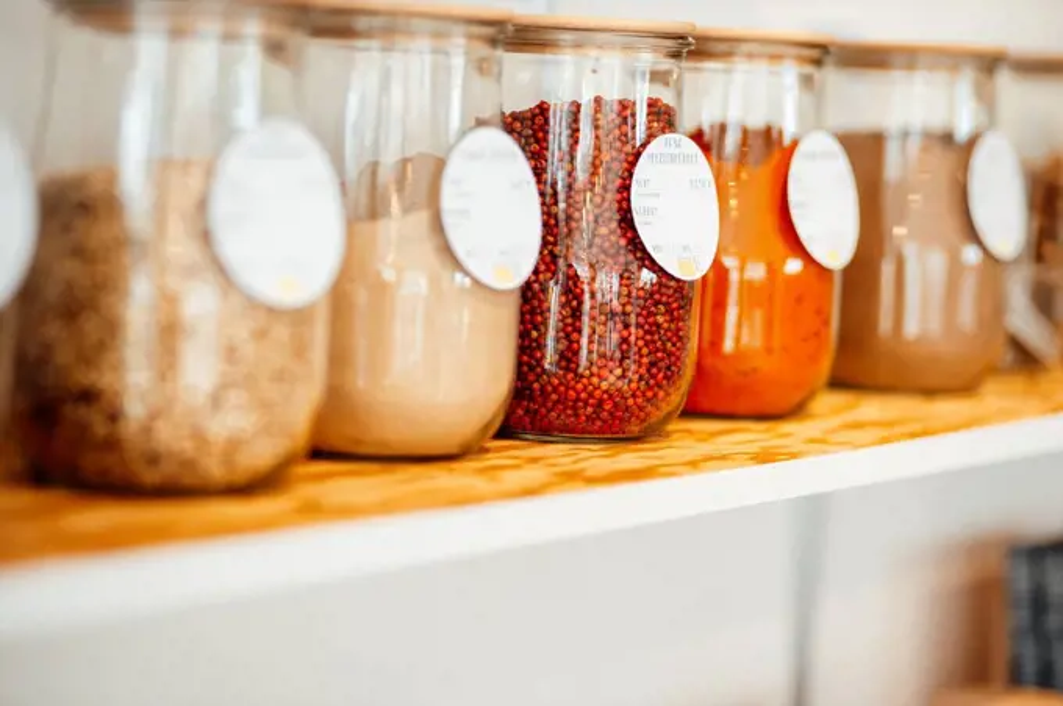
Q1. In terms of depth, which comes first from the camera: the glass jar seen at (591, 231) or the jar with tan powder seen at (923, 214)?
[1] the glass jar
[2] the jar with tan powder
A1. [1]

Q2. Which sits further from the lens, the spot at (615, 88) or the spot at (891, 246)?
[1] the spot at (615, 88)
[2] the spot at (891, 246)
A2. [2]

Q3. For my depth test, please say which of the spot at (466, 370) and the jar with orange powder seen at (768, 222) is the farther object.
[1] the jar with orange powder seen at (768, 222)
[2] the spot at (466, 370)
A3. [1]

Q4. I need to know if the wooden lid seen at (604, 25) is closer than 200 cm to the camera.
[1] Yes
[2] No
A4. [1]

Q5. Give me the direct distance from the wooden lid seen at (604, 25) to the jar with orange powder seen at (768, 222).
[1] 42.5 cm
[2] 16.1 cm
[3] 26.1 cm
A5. [2]

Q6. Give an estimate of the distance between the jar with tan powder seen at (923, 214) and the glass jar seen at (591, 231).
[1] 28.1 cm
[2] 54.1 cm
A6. [1]

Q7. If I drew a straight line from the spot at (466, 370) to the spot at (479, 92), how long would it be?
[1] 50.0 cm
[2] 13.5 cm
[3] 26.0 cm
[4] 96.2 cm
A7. [2]

